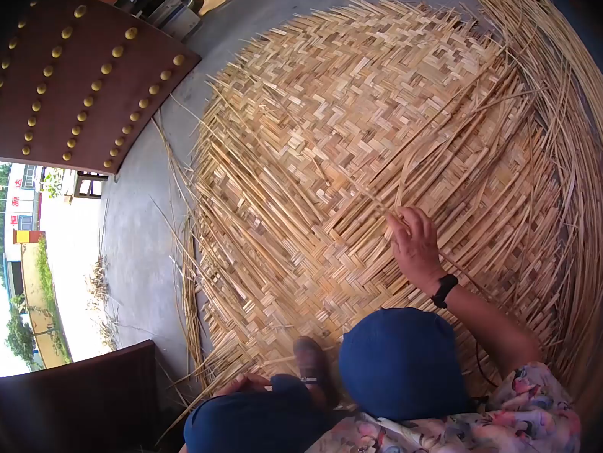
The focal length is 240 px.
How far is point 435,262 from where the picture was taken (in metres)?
0.395

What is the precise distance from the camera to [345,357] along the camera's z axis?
0.747 ft

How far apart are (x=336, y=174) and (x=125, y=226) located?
1286 mm

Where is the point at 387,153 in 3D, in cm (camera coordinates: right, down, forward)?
(22.4, -19.3, 56.6)

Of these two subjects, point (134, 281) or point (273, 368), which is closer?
point (273, 368)

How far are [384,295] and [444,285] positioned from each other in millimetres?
210

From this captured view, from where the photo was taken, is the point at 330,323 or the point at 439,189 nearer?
the point at 439,189

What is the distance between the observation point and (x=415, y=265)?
1.309 ft

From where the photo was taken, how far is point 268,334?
671 millimetres

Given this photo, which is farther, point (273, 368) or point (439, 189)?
point (273, 368)

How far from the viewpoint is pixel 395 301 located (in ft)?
1.748

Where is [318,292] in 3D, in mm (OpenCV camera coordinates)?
(45, 177, 616)

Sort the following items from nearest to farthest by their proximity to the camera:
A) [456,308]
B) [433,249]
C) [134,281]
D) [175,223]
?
[456,308] < [433,249] < [175,223] < [134,281]

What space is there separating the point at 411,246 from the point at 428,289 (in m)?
0.089

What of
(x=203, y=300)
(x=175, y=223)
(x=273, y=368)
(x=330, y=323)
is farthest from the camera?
(x=175, y=223)

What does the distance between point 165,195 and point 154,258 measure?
1.019ft

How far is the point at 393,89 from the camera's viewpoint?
0.553 m

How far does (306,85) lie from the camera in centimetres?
66.7

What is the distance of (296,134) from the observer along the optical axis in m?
0.673

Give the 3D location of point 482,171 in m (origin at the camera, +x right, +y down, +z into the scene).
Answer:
(0.455, -0.145, 0.450)

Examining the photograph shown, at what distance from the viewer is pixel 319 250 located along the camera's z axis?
0.618 m

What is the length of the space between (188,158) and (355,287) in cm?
80.0

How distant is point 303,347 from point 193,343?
56.7 centimetres
